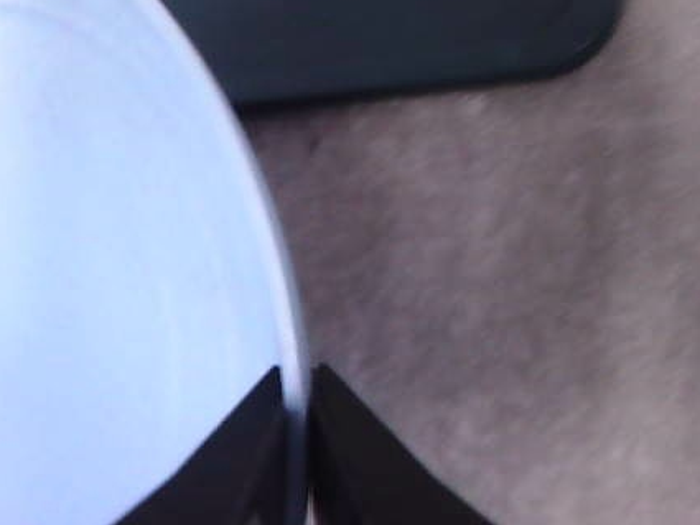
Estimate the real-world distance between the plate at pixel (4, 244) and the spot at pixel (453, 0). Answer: about 0.161 m
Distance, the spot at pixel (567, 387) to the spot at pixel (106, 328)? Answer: about 0.127 m
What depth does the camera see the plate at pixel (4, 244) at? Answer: about 0.167 m
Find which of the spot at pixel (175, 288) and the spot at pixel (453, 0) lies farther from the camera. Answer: the spot at pixel (453, 0)
